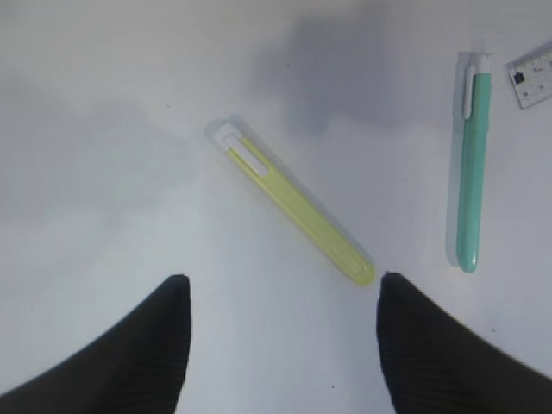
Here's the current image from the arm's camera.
The straight-line distance between the gripper tips and the slim yellow strip at <293, 207> is 13 cm.
